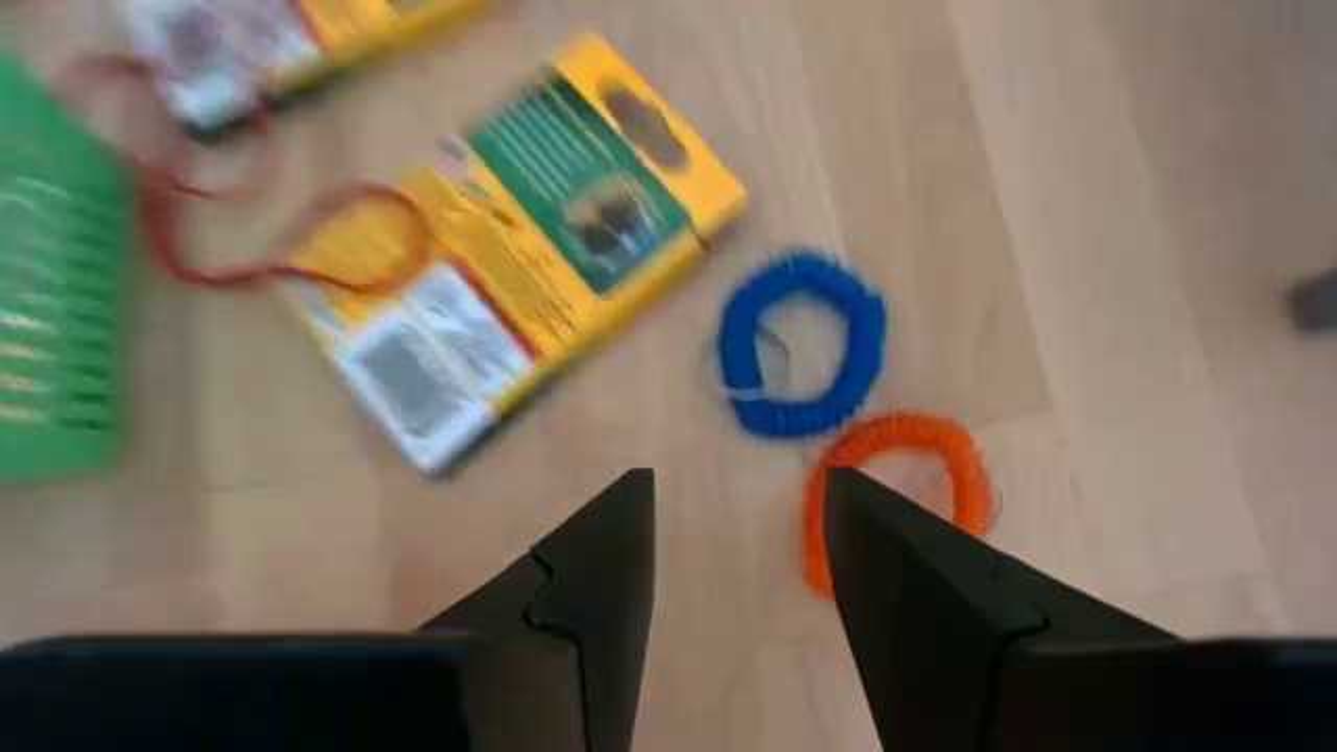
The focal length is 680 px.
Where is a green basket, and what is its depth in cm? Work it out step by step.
Position in the image: (67, 197)
Opposite edges: (66, 113), (66, 473)
Span in the image = 473 - 113 = 360 px
Real span ~ 9.2 cm
Distance from the camera = focal length * real span / span in the image = 680 * 9.2 / 360 = 17.4 cm
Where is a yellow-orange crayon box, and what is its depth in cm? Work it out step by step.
Position in the image: (577, 191)
Opposite edges: (346, 379), (678, 115)
Span in the image = sqrt((678 - 346)**2 + (379 - 115)**2) = 424 px
Real span ~ 11.6 cm
Distance from the camera = focal length * real span / span in the image = 680 * 11.6 / 424 = 18.6 cm
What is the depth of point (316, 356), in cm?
18.9
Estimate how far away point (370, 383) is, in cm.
17.7
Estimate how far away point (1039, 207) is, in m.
0.20
